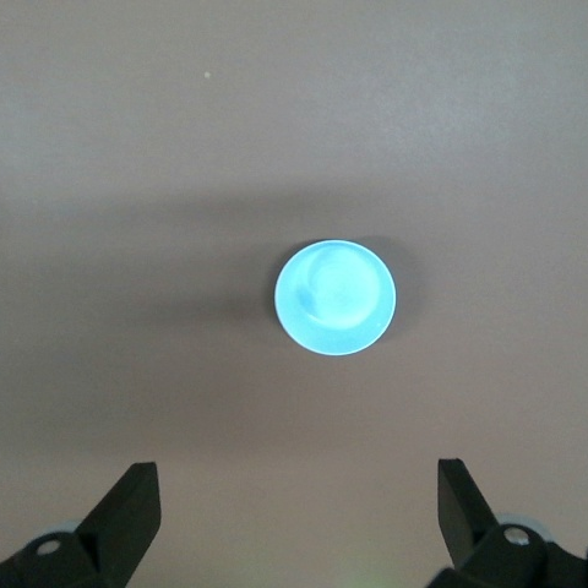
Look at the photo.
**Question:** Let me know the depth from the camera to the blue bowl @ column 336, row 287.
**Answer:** From where the picture was taken, the blue bowl @ column 336, row 287 is about 50.6 cm away.

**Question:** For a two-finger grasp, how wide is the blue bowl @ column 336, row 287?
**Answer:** The width across the blue bowl @ column 336, row 287 works out to 12.2 cm.

